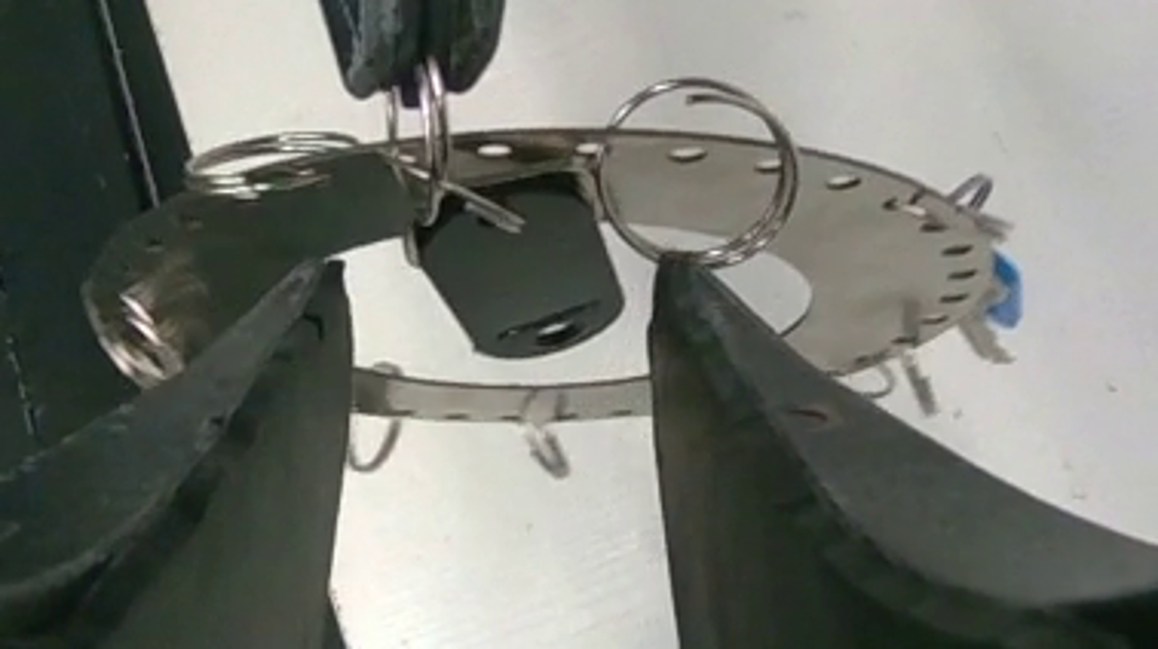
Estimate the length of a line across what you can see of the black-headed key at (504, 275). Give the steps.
Actual size: about 2.1 cm
Edge pixels: (441, 299), (602, 239)
Size in the image = sqrt((602 - 441)^2 + (299 - 239)^2) = 172 px
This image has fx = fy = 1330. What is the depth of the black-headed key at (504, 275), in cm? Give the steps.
Distance = focal length * actual size / size in the image = 1330 * 2.1 / 172 = 16.2 cm
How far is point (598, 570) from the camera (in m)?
0.430
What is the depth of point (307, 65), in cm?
51.5
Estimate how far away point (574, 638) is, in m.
0.425
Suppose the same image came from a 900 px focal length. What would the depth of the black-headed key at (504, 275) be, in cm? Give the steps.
Distance = focal length * actual size / size in the image = 900 * 2.1 / 172 = 11.0 cm
